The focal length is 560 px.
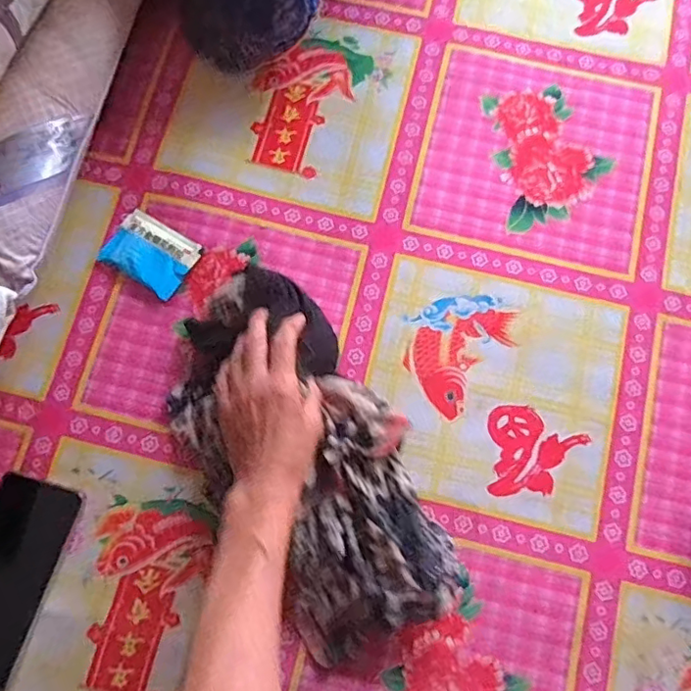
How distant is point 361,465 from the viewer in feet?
1.56

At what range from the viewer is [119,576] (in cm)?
48.2

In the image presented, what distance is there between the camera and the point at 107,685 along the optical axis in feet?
1.51

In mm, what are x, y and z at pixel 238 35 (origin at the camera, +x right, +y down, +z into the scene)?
(-106, -308, 558)

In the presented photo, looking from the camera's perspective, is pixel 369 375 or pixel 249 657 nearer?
pixel 249 657

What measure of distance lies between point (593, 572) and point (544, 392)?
162 mm

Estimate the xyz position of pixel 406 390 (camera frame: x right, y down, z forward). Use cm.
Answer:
(5.7, 4.2, 52.3)

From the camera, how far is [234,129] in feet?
1.90

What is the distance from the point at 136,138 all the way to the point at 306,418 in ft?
1.14

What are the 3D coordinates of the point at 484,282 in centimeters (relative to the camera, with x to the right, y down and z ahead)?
(13.5, -6.1, 54.4)

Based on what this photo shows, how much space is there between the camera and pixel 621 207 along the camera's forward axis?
567 mm

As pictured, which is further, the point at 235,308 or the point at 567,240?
the point at 567,240

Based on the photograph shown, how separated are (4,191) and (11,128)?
0.188 ft

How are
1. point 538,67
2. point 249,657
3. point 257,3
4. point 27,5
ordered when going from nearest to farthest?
1. point 249,657
2. point 27,5
3. point 257,3
4. point 538,67

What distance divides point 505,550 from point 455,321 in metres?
0.21

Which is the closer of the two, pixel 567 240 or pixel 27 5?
pixel 27 5

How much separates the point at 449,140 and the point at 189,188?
10.60 inches

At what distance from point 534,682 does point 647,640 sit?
0.344 ft

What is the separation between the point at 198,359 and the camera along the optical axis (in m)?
0.52

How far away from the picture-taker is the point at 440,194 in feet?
1.86

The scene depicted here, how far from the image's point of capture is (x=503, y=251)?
1.813ft

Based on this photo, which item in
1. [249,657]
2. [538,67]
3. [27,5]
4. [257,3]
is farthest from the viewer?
[538,67]

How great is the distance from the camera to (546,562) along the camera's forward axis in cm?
49.0
